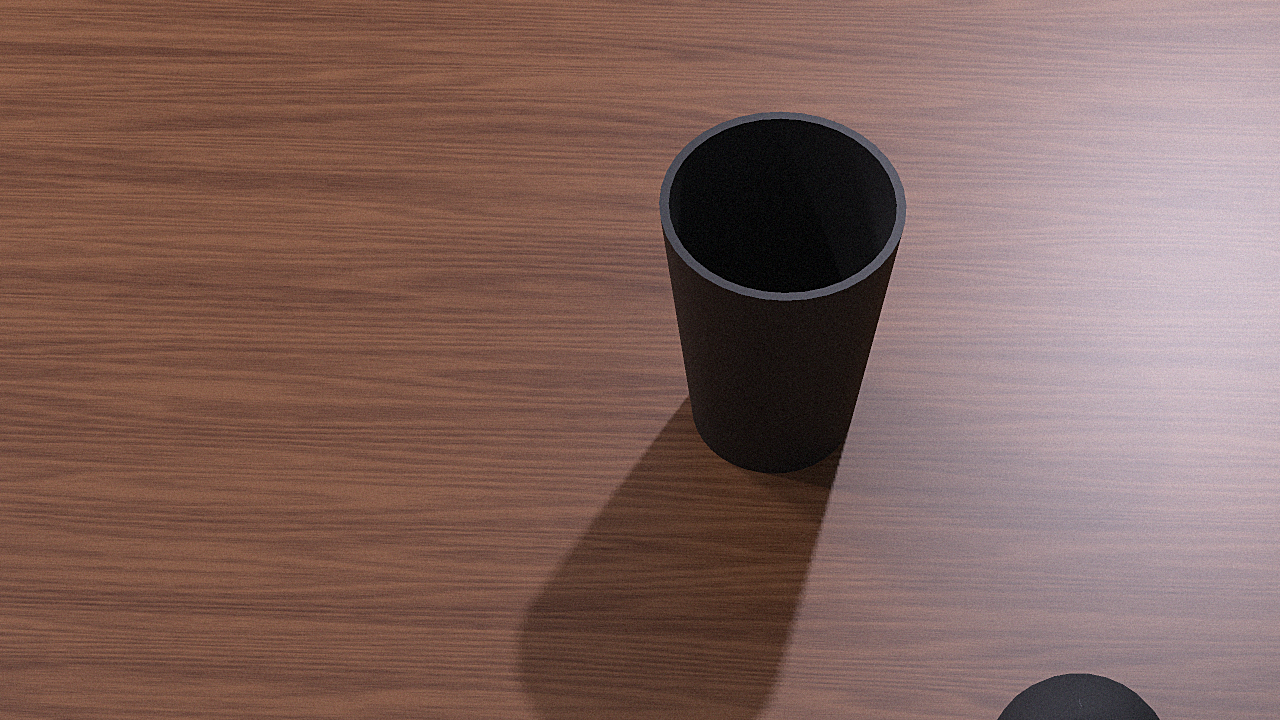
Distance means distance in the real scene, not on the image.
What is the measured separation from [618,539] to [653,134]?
17.7 centimetres

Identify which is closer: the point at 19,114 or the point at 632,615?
the point at 632,615

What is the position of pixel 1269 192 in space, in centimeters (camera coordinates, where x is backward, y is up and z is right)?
(-118.8, 5.9, 22.3)

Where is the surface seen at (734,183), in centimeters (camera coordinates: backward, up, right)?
(-108.3, 5.7, 3.1)

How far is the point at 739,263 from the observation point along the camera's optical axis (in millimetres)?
1110

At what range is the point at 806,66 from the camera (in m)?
1.225

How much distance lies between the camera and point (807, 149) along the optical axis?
1.075 meters

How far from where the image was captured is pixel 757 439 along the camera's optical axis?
43.14 inches

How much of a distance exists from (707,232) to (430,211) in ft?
0.440

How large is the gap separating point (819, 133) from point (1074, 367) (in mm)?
138

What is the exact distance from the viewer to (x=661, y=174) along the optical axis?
1194 mm

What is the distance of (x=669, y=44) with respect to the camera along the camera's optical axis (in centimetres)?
123.2

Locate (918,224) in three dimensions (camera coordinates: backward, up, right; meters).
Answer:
(-1.179, 0.048, 0.098)

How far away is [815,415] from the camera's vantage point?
42.78 inches

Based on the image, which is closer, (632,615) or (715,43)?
(632,615)

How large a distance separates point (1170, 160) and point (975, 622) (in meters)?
0.213

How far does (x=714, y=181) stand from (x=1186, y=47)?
241mm

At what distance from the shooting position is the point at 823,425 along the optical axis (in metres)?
1.095

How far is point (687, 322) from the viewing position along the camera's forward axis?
1064mm

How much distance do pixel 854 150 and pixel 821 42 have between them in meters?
0.175

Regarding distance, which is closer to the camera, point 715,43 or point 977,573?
point 977,573
